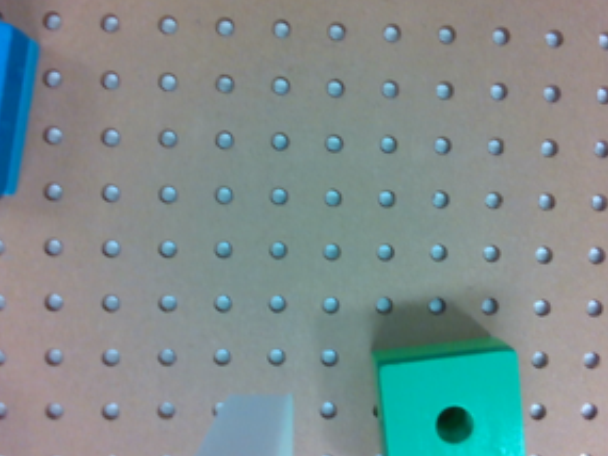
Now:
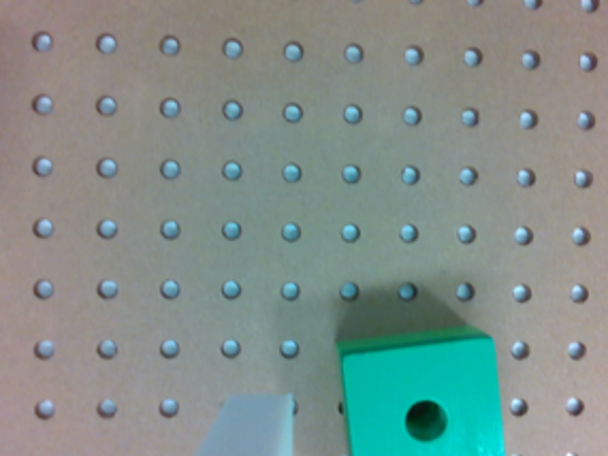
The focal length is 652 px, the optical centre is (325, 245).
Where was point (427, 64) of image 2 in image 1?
[457, 98]
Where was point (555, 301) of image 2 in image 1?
[572, 315]
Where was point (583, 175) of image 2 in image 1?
[599, 199]
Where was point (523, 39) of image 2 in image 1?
[545, 74]
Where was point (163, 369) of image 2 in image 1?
[216, 375]
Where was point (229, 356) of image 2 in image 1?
[275, 364]
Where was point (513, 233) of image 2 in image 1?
[534, 252]
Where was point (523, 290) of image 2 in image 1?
[543, 305]
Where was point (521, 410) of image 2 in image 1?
[540, 414]
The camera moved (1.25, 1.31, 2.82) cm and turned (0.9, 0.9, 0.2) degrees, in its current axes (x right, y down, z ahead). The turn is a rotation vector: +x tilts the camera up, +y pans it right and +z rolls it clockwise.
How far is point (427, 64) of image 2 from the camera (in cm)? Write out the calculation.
Same point in image 1: (457, 98)
Lens distortion: small
With the camera's turn undone = (457, 98) rotated by (-0.9, -0.9, -0.2) degrees = (445, 109)
Disparity in y = 109 − 64 = 45 px
Pixels from centre = 109 − 245 = -136 px
Depth = (focal length × move down − pixels from centre × move ahead) / disparity = (652 × 1.31 − (-136) × 2.82) / 45 = (854.12 − (-383.52)) / 45 = 1237.64 / 45 = 27.5 cm
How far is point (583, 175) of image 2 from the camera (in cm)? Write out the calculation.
Same point in image 1: (599, 199)
Lens distortion: small
With the camera's turn undone = (599, 199) rotated by (-0.9, -0.9, -0.2) degrees = (587, 209)
Disparity in y = 209 − 175 = 34 px
Pixels from centre = 209 − 245 = -36 px
Depth = (focal length × move down − pixels from centre × move ahead) / disparity = (652 × 1.31 − (-36) × 2.82) / 34 = (854.12 − (-101.52)) / 34 = 955.64 / 34 = 28.1 cm
